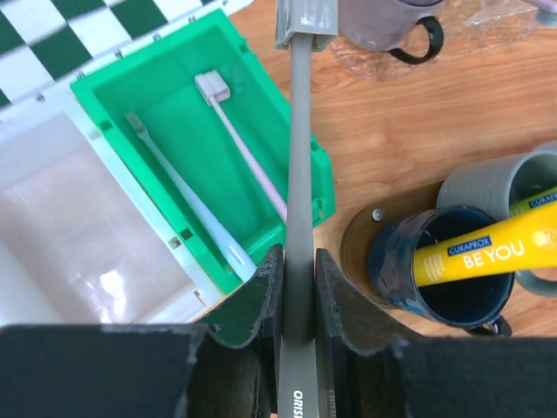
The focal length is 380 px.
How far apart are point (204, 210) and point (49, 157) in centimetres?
12.7

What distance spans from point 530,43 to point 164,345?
0.550m

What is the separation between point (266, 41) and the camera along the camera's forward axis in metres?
0.368

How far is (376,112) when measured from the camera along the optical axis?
0.384 m

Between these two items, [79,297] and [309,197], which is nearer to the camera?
[309,197]

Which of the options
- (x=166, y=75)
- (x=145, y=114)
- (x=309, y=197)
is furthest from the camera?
(x=145, y=114)

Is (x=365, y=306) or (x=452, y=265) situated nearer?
(x=365, y=306)

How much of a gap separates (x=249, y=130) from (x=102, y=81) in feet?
0.425

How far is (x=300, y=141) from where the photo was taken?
139 millimetres

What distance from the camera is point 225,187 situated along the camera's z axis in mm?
342

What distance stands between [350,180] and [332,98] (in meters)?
0.084

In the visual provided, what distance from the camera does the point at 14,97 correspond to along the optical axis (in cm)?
32.0

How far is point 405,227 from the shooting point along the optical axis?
0.280 meters

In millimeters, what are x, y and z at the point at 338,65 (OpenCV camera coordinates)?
(61, -146, 380)

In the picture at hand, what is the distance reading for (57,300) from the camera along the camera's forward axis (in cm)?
30.6

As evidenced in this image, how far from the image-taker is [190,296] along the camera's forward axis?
0.292 meters

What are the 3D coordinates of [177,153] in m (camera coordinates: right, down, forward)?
(-0.087, -0.048, 0.336)

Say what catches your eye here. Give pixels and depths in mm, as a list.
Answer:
- grey-green mug [503, 178]: 280 mm
- dark blue mug [397, 259]: 272 mm
- white bin [33, 218]: 313 mm
- grey toothbrush [300, 165]: 136 mm
- yellow tube [507, 252]: 252 mm
